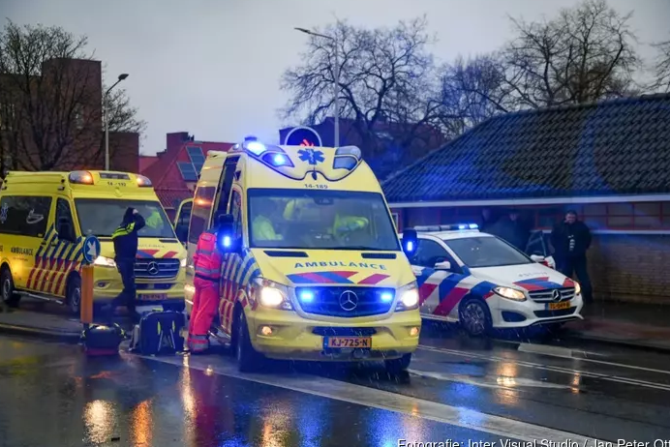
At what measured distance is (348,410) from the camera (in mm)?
8047

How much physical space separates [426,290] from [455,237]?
1.08 meters

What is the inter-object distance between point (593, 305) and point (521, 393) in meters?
9.58

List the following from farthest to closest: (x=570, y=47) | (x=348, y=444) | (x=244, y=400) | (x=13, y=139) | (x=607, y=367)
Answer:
(x=570, y=47) > (x=13, y=139) > (x=607, y=367) > (x=244, y=400) > (x=348, y=444)

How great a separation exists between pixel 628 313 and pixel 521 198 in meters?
4.56

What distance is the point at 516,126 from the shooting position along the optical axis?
2370 centimetres

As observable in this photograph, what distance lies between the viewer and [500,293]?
13.5m

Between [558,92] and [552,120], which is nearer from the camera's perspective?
[552,120]

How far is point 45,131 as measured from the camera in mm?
33366

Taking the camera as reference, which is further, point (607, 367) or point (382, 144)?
point (382, 144)

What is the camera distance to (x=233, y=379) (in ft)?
31.4

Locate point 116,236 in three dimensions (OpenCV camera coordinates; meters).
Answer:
(-3.69, 0.22, 14.56)

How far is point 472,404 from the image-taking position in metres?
8.42

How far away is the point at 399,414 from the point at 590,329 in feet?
24.9

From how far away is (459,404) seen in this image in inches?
331

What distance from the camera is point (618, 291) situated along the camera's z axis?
19086 mm

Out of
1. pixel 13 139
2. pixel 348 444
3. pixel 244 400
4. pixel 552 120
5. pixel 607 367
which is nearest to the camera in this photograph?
pixel 348 444

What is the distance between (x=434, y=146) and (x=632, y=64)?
41.4ft

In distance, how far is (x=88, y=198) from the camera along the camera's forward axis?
1644 cm

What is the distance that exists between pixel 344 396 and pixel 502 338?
5.66 m

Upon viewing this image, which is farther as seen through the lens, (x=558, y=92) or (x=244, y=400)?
(x=558, y=92)

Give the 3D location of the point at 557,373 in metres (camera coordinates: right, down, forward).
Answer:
(2.70, 1.83, 10.48)

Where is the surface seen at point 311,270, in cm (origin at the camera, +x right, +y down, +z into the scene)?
(-26, 52, 958)
